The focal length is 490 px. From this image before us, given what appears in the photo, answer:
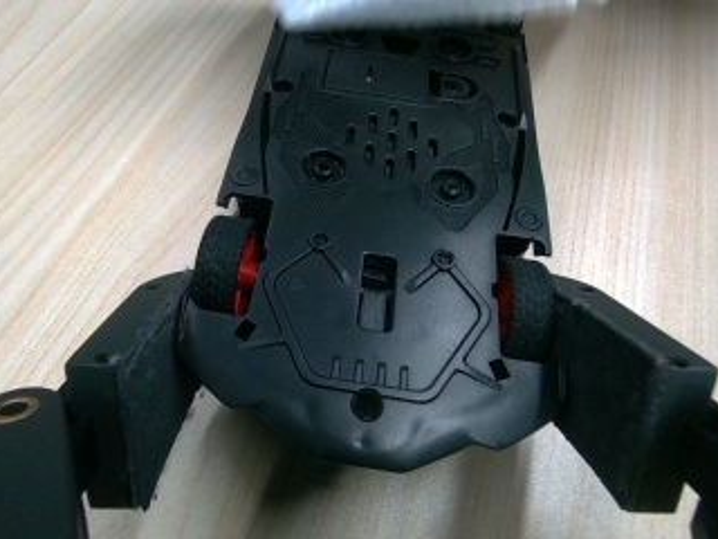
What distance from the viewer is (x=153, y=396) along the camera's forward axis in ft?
0.233

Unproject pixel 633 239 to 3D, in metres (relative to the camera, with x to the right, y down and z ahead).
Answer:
(0.075, -0.008, 0.140)

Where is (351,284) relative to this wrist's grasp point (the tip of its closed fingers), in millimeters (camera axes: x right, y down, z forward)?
(-1, -5, -33)

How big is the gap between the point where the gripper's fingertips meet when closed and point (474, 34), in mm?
69

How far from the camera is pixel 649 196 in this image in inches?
5.80

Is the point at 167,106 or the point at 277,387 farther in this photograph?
the point at 167,106

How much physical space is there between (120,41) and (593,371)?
190 millimetres

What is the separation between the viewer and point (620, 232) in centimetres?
14.1

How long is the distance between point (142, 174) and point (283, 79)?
0.067 m

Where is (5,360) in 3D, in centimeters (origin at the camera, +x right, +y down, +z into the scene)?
(-8.8, 2.3, 11.3)

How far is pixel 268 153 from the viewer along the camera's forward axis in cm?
9.2

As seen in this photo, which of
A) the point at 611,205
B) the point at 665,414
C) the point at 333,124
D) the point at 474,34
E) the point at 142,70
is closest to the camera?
the point at 665,414

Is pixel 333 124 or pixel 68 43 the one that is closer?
pixel 333 124

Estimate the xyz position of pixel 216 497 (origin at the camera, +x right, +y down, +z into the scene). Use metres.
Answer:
(-0.030, 0.049, 0.101)

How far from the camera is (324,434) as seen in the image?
69 millimetres

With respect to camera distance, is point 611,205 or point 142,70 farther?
point 142,70

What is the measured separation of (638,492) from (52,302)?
0.132 m

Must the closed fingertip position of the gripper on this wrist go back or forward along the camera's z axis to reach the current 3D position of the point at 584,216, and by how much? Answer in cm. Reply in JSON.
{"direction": "forward", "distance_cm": 2.9}

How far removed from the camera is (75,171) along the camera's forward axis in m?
0.144

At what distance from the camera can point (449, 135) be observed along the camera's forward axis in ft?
0.323

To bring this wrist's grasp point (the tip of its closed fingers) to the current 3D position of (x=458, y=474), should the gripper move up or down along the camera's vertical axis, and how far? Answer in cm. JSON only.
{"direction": "down", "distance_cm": 3.6}

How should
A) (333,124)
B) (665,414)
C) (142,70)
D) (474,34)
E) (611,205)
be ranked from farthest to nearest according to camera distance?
(142,70), (611,205), (474,34), (333,124), (665,414)

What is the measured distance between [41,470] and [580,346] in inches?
2.95

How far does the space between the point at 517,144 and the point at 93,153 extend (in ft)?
0.414

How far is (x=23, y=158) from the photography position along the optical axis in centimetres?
14.6

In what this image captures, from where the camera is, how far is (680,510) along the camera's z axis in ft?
0.301

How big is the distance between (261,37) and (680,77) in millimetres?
148
